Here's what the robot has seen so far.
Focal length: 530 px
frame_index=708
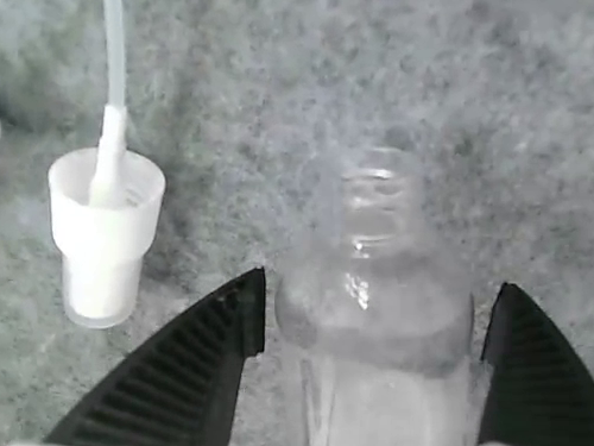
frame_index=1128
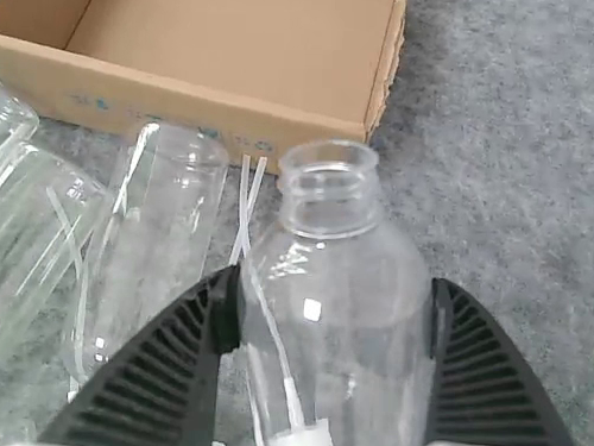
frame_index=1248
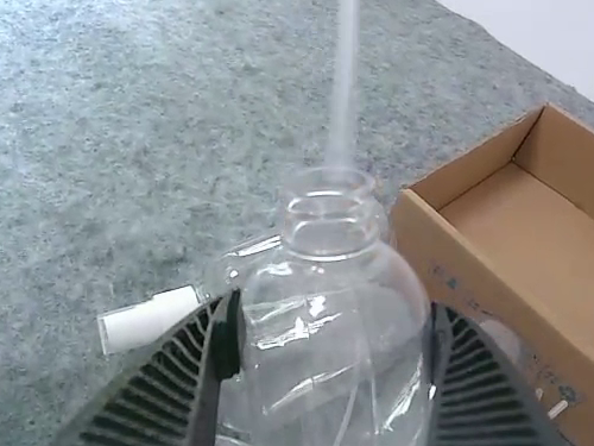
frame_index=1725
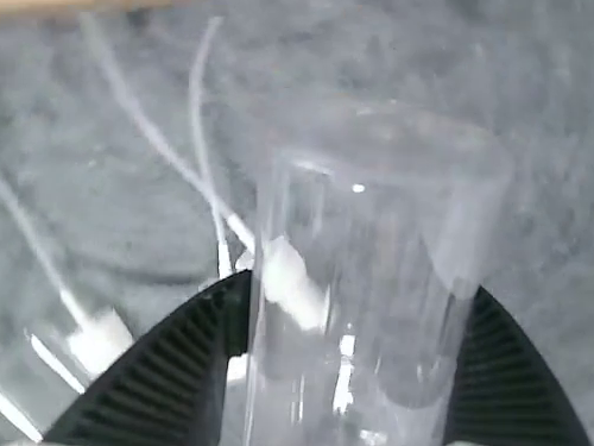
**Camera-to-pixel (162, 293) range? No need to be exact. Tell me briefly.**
Estimated at 24 centimetres.

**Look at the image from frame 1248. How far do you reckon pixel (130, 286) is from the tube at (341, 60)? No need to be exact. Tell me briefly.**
Straight line: 25 centimetres.

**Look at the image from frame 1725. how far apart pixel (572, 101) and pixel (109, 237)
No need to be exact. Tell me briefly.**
Somewhere around 20 centimetres.

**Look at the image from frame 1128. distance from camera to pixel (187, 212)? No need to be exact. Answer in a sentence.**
It's about 24 centimetres away.

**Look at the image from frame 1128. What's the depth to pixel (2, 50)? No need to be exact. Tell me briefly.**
Roughly 20 centimetres from the viewpoint.

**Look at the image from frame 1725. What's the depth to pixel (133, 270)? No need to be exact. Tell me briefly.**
24 centimetres or so.

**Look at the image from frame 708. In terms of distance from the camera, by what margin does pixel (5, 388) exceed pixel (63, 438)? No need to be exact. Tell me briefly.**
Roughly 10 centimetres farther from the camera.

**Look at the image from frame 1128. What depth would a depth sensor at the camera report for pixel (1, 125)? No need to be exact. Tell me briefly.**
25 centimetres from the camera.

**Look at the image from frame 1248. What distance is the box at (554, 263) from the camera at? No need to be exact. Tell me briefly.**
32 centimetres from the camera.

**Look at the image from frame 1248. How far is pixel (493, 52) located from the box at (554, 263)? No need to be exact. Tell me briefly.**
approx 24 centimetres

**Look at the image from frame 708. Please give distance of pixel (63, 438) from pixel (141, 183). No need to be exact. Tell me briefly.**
roughly 6 centimetres

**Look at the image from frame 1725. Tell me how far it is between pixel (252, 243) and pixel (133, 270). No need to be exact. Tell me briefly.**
Around 5 centimetres, point to point.

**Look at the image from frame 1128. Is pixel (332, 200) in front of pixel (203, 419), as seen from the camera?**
no

